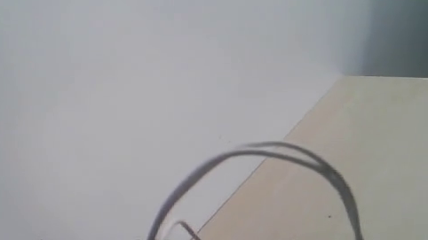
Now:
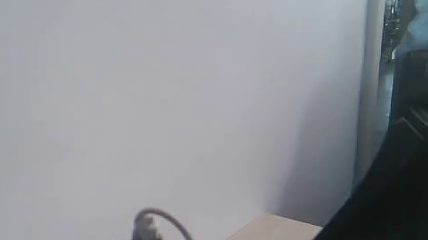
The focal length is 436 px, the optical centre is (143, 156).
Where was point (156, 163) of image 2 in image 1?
[216, 65]
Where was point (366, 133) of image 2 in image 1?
out of view
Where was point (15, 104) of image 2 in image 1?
[66, 58]
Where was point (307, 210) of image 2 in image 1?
[393, 57]
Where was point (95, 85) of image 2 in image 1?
[135, 10]
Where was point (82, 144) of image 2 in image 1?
[138, 73]
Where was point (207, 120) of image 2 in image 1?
[262, 1]
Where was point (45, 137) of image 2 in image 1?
[103, 79]
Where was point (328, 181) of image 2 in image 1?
[415, 17]
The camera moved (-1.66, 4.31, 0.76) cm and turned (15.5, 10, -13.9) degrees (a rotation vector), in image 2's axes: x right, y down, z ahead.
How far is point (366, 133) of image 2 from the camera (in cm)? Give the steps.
Same point in image 1: out of view, so can't triangulate
Estimated depth: about 120.3 cm
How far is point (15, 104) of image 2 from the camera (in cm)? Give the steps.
Same point in image 1: (66, 58)
Lens distortion: small
With the camera's turn undone = (66, 58) rotated by (-15.5, -10, 13.9) degrees = (0, 150)
Disparity in y = 150 - 104 = 46 px
Pixels from centre = 150 - 156 = -6 px
Depth = (focal length * move down - pixels from centre * move ahead) / disparity = (436 * 4.31 - (-6) * 0.76) / 46 = (1879.16 - (-4.56)) / 46 = 1883.72 / 46 = 41.0 cm
